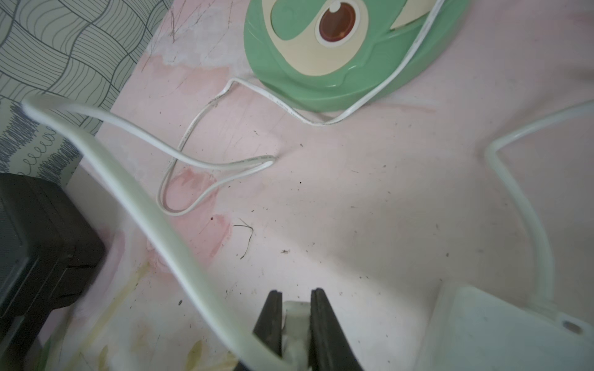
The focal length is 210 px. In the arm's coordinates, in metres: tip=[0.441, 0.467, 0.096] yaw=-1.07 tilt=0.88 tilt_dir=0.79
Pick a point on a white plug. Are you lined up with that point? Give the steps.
White plug: pixel (294, 321)
Where the gripper would land if it went straight down: (295, 301)
Offset right in the picture ~ 0.006 m
Offset up in the picture ~ -0.003 m
Picture right, in the arm's axes = (cos(yaw), sin(yaw)) = (cos(-1.07), sin(-1.07)) = (0.480, -0.877)
Picture up, in the arm's axes = (-sin(yaw), cos(yaw)) = (0.877, 0.480)
Move = offset right * picture right + offset up * picture up = 0.006 * (0.480, -0.877) + (-0.003) * (0.877, 0.480) = (0.000, -0.007) m
New position = tip + move = (0.441, 0.467) + (0.000, -0.007) = (0.441, 0.460) m
Length of the move = sqrt(0.000**2 + (-0.007)**2) = 0.007 m
Lined up (within 0.02 m)? 0.007 < 0.02, so yes
